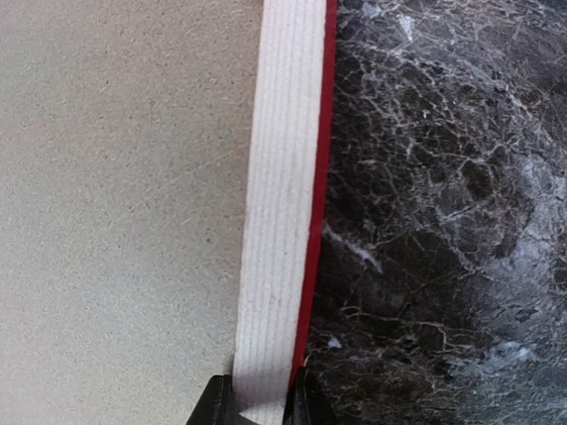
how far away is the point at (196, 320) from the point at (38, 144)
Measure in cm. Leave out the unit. 9.8
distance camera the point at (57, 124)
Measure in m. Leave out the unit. 0.109
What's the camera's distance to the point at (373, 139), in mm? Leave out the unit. 90
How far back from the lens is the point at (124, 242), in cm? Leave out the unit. 10.5
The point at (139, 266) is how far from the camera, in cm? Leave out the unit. 10.4
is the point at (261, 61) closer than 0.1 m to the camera Yes
